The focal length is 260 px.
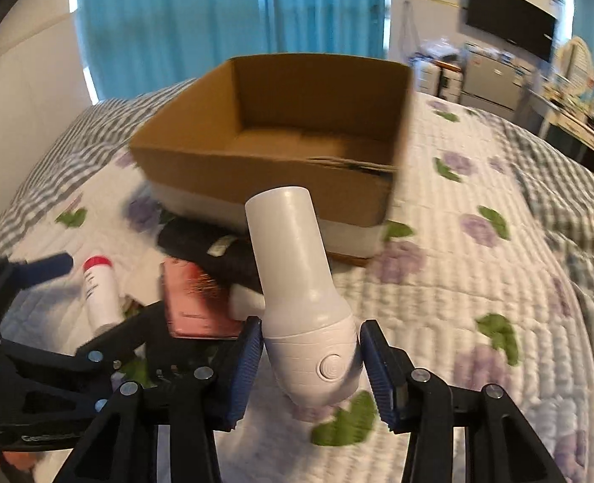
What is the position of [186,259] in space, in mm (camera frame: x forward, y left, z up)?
(216, 98, -14)

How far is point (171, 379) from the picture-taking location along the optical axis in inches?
5.57

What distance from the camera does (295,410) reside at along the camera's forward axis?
0.147m

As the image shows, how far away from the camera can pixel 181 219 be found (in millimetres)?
231

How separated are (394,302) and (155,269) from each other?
0.680 ft

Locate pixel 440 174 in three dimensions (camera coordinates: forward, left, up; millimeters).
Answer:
(270, -170, 83)

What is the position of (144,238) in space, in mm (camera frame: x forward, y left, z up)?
(249, 166, 6)

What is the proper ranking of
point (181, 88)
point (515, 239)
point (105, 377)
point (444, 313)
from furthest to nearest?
point (181, 88) > point (515, 239) > point (444, 313) > point (105, 377)

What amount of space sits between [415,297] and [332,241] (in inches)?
3.03

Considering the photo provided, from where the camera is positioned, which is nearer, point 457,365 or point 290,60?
point 457,365

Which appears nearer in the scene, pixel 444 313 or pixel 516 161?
pixel 444 313

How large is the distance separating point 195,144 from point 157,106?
0.907 ft

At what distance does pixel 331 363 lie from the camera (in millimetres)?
90

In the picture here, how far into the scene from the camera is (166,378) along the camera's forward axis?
140 mm

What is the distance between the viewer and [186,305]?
0.168m

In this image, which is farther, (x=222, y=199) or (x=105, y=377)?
(x=222, y=199)

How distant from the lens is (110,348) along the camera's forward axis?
9.2cm

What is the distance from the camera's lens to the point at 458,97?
122.2cm

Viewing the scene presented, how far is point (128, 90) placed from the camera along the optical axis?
0.872 m

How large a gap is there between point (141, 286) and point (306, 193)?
0.592 ft

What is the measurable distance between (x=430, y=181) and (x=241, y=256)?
0.219 meters

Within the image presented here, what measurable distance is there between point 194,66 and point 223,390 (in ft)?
5.178

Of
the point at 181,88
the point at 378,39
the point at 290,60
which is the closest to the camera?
the point at 290,60
